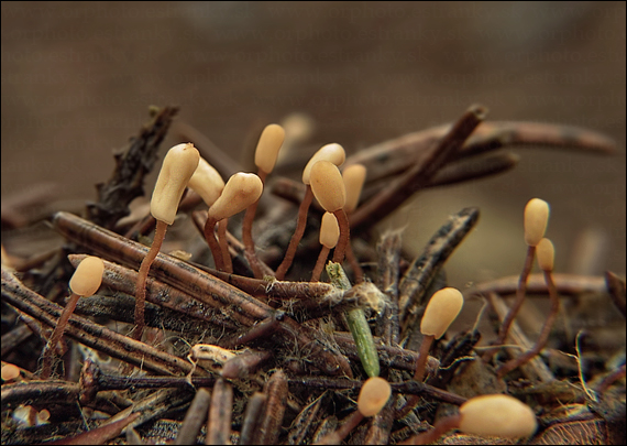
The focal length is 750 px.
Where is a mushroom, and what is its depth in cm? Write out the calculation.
Location: (164, 214)
Endpoints: (133, 337), (184, 143)
Span in the image = sqrt((184 - 133)^2 + (337 - 143)^2) = 201 px
Actual span: about 1.1 cm
Depth = focal length * actual span / span in the image = 750 * 1.1 / 201 = 4.1 cm
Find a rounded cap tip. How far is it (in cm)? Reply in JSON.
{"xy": [497, 416], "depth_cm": 3.6}
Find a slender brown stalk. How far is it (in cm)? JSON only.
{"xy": [144, 278], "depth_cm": 4.2}
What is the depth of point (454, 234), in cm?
5.3
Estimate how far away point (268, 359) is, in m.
0.041
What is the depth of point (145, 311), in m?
0.044
